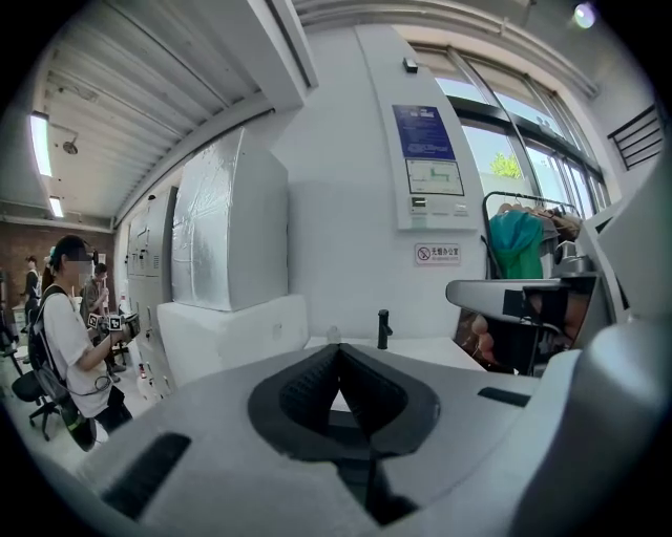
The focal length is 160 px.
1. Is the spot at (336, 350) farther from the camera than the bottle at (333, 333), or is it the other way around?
The more distant is the bottle at (333, 333).
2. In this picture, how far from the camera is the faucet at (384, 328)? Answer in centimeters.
About 63.8 cm.
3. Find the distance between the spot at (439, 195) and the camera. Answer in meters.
The depth is 0.671 m.
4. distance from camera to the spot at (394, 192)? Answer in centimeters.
Estimated at 75.9 cm.
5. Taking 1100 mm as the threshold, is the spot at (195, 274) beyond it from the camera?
No
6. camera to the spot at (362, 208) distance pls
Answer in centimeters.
About 79.0 cm.
